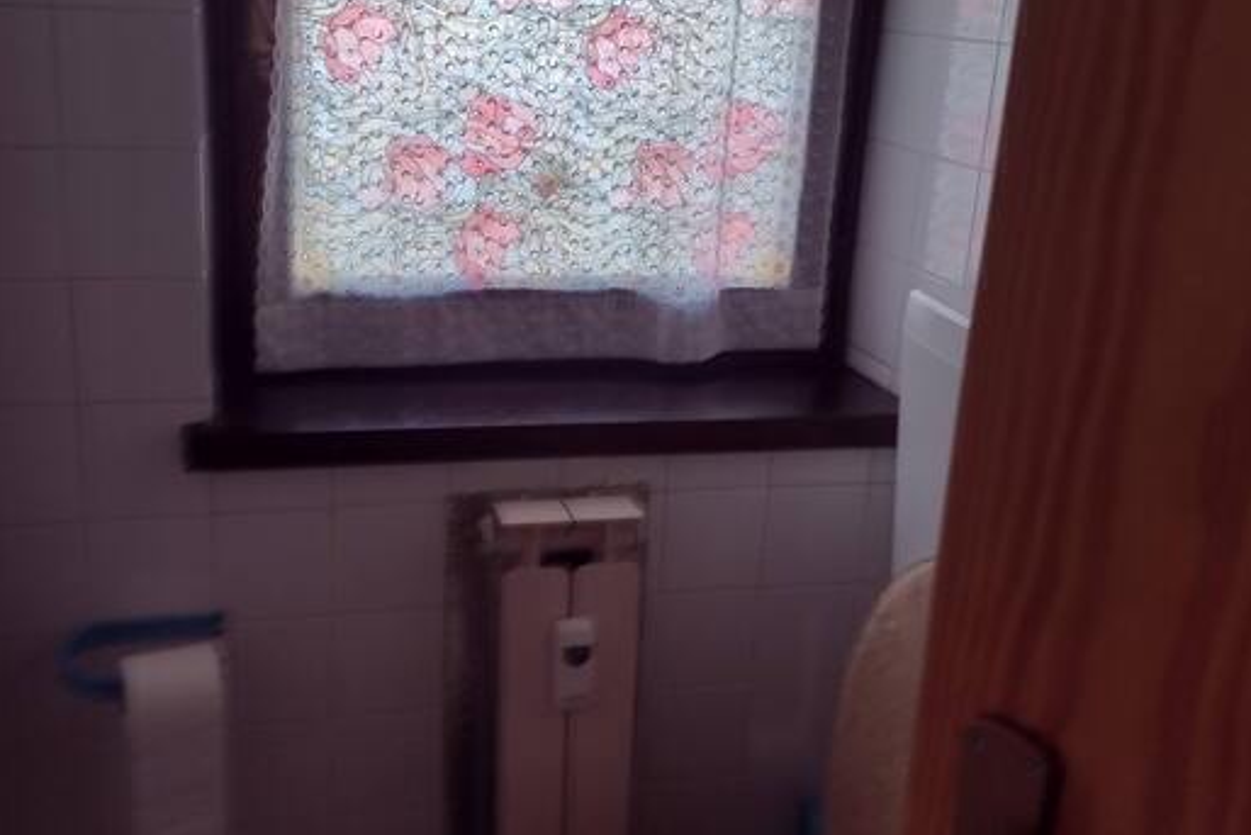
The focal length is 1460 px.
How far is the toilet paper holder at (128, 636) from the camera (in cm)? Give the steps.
Edge pixels: (58, 652), (224, 636)
Physical size ≈ 17.9 cm
Apparent size = sqrt((224 - 58)^2 + (652 - 636)^2) = 167 px
Depth = focal length * physical size / apparent size = 1460 * 17.9 / 167 = 156.5 cm
